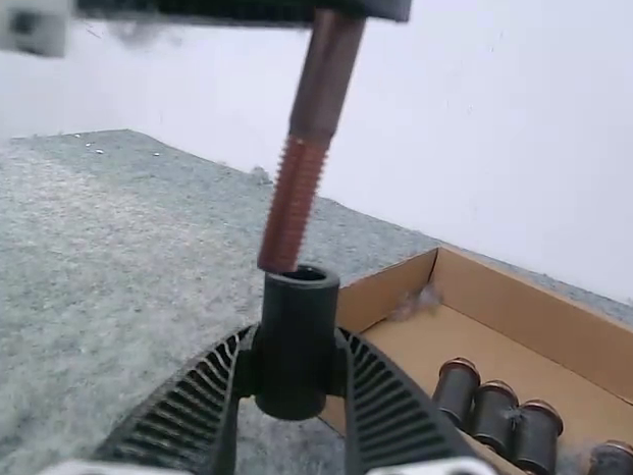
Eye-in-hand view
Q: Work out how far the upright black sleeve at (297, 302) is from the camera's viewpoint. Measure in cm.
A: 10.7 centimeters
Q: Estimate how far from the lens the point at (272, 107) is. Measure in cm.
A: 53.4 centimeters
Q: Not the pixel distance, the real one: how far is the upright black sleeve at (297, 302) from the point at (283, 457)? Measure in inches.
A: 4.7 inches
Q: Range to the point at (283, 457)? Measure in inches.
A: 7.8 inches
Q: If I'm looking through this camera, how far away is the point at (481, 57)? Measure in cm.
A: 39.7 centimeters
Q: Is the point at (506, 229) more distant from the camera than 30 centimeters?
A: yes
